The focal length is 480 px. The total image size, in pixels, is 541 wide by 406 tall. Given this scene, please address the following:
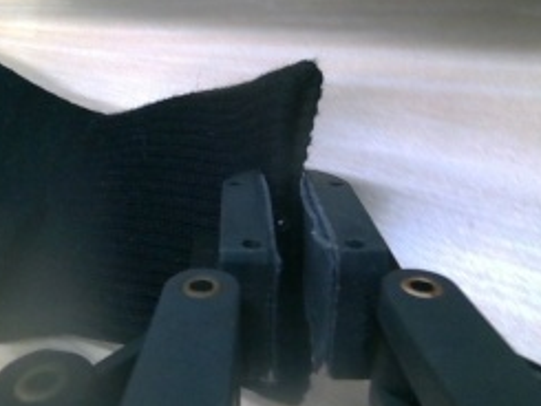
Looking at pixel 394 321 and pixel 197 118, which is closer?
pixel 394 321

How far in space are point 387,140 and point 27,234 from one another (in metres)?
0.13

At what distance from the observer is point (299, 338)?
9.7 centimetres

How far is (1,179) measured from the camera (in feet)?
0.62

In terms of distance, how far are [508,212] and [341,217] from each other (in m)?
0.06

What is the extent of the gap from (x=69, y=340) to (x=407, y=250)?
107mm

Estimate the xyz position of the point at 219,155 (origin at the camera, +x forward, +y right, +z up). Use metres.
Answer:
(0.142, -0.015, 0.014)

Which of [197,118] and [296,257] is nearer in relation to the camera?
[296,257]

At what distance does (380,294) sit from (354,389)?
0.05 m

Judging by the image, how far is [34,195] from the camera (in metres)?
0.18

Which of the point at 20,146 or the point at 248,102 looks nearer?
the point at 248,102

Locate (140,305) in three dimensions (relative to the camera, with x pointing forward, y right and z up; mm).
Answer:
(131, -36, -28)

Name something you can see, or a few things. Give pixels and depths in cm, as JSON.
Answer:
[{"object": "sock", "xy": [80, 190], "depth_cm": 16.7}]

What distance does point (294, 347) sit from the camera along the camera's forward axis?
0.319 ft

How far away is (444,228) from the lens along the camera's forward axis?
12.6 centimetres

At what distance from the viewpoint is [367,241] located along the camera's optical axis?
7.8 cm

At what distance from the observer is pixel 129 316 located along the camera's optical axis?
0.13 meters

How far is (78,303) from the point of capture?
0.15 m
